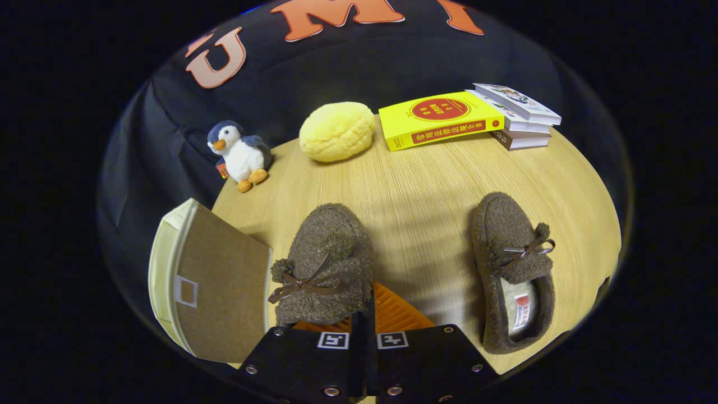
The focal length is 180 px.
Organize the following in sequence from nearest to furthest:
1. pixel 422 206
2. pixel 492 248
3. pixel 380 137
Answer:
pixel 492 248
pixel 422 206
pixel 380 137

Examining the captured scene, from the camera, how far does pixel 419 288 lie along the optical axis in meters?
0.197

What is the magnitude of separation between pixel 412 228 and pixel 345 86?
1.691 feet

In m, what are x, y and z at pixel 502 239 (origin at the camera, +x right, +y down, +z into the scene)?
(0.133, 0.033, 0.139)

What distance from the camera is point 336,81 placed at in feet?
1.395

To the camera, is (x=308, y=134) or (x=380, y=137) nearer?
(x=308, y=134)

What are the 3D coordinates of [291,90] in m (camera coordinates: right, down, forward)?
(-0.235, -0.441, 0.438)

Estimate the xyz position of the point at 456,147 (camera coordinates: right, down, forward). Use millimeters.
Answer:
(179, -138, 309)

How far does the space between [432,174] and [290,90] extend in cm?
53.5

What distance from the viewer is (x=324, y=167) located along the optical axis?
375 millimetres

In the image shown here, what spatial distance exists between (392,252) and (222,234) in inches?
8.84

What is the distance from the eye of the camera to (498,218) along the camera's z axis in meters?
0.156

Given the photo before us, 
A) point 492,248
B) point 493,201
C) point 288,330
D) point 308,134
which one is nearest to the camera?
point 288,330

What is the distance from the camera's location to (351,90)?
45.5 cm

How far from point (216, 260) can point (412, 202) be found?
0.283 meters

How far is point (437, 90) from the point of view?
1.410ft

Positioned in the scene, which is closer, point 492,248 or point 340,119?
point 492,248

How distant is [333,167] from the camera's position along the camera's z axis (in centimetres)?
36.7

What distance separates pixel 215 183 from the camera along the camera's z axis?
2.165ft

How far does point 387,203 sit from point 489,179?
0.179 m

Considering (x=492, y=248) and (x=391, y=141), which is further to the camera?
(x=391, y=141)

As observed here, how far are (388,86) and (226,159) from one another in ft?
1.692

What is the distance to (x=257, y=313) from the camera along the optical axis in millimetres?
189
